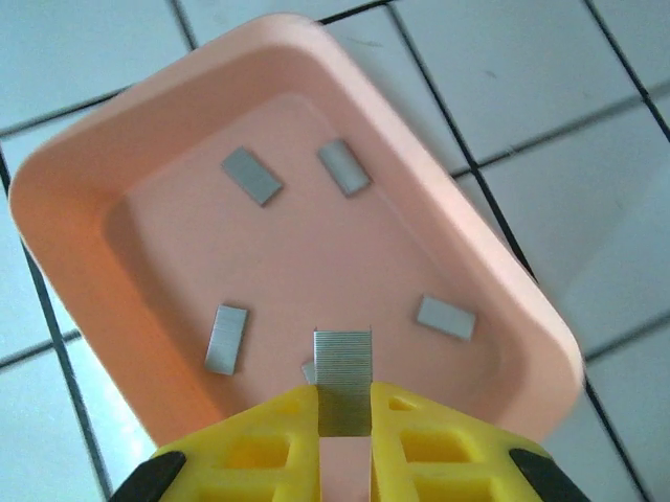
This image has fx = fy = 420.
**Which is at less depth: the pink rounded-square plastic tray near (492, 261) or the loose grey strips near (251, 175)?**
pink rounded-square plastic tray

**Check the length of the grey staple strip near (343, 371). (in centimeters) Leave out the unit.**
2.2

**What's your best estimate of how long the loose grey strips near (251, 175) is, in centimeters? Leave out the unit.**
2.9

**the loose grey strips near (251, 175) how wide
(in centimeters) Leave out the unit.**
1.5

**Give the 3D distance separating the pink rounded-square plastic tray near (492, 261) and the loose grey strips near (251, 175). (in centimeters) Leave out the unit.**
10.9

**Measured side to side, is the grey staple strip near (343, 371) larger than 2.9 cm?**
Nope

